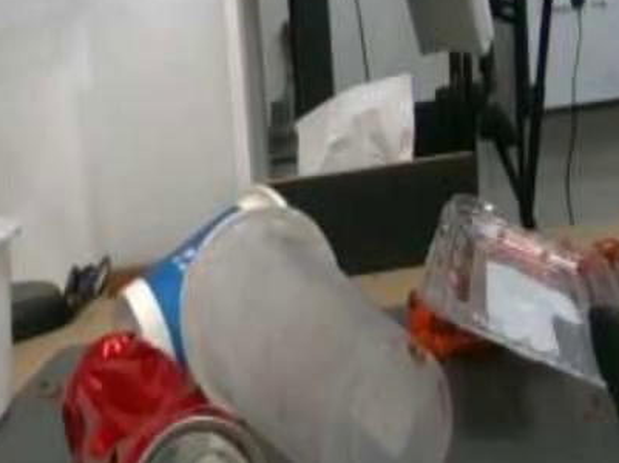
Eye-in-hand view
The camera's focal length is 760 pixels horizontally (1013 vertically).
[request] From the camera's viewpoint, is the point at (571, 145) closer in than the point at (394, 91)? Yes or no?
[reply] no
[request] How much distance separates the camera from the point at (516, 290)?
[reply] The distance between the lens and the point at (516, 290) is 43.2cm.
[request] The point at (595, 216) from the point at (240, 459), distance?
[reply] A string stretched from the point at (595, 216) to the point at (240, 459) would measure 283.3cm.
